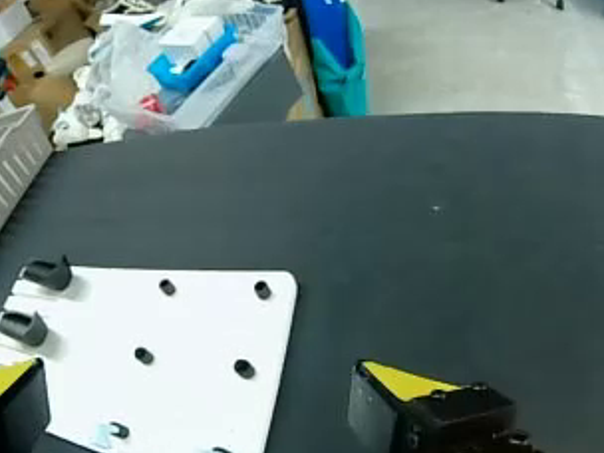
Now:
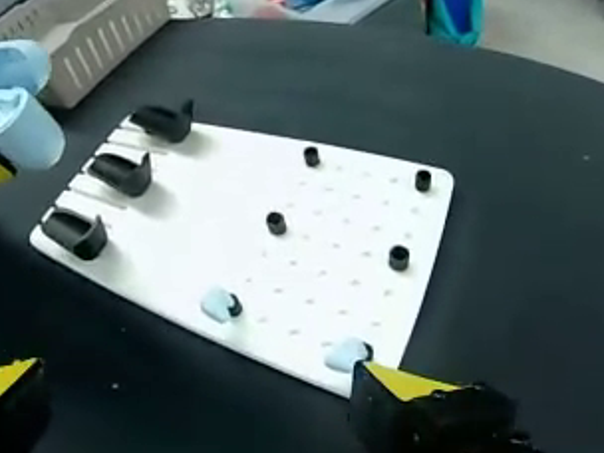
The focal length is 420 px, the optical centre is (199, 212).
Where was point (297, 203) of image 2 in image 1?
[158, 334]
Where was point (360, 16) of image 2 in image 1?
[230, 98]
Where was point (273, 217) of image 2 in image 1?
[139, 352]
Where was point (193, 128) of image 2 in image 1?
[74, 272]
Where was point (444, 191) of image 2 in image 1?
[284, 293]
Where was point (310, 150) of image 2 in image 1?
[165, 281]
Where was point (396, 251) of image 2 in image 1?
[239, 364]
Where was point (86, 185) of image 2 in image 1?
[1, 339]
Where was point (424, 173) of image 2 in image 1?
[261, 284]
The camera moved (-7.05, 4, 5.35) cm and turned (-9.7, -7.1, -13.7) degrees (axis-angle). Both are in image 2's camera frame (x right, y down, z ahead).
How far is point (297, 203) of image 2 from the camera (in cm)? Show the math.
In image 1: (158, 334)
Lens distortion: small
Without the rotation = (158, 334) rotated by (9.7, 7.1, 13.7) degrees = (192, 253)
Shift in x = 192 - 297 = -105 px
Pixels from centre = 192 - 199 = -7 px
Depth = (focal length * move right - pixels from centre * move ahead) / shift = (420 * (-7.05) - (-7) * 5.35) / (-105) = (-2961 - (-37.45)) / (-105) = -2923.55 / (-105) = 27.8 cm
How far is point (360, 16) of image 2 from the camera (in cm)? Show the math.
In image 1: (230, 98)
Lens distortion: too large to triangulate
Estimated depth: about 63.2 cm
